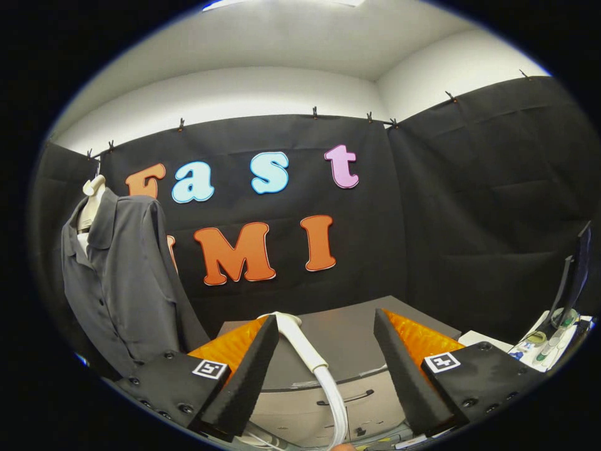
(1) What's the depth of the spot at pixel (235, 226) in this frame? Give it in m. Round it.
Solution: approximately 1.01 m
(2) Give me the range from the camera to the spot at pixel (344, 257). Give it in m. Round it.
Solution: approximately 1.14 m
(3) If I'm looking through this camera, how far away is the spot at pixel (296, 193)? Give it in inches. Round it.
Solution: approximately 43 in
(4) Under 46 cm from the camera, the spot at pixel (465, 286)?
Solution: no
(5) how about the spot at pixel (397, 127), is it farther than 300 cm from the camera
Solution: no
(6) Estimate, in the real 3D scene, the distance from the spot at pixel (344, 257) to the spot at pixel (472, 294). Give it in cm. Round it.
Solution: approximately 77 cm
